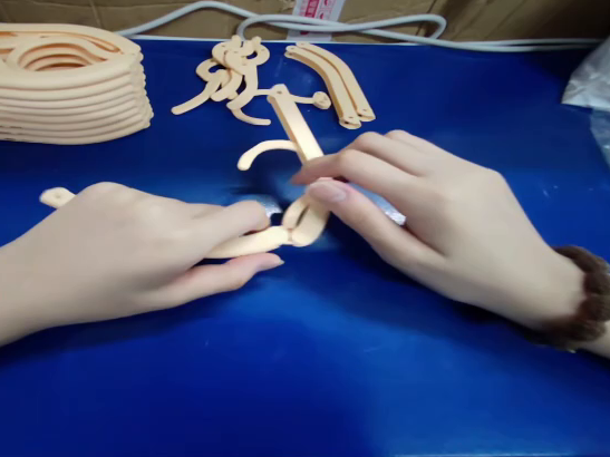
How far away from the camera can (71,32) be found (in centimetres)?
17.1

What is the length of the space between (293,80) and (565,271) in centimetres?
24.2

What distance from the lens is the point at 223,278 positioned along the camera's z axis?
0.556ft

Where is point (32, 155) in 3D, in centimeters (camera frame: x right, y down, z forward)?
(-18.8, -6.5, 21.0)

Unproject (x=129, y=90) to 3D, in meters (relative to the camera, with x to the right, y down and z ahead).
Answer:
(-0.103, -0.109, 0.185)

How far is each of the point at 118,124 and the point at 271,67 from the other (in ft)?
0.520

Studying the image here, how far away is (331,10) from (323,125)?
16.4cm

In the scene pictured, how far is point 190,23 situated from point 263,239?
0.289 meters

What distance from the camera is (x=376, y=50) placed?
1.235 feet

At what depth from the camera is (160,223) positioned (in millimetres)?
134

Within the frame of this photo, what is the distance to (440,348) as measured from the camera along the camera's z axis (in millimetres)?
220

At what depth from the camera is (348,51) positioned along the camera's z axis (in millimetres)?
373

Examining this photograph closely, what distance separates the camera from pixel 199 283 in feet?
0.535

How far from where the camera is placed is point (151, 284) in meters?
0.144

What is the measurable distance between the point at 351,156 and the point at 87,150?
7.14 inches

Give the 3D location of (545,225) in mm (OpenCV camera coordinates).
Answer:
(150, -7, 285)

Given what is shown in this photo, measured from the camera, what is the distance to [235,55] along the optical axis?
281 mm
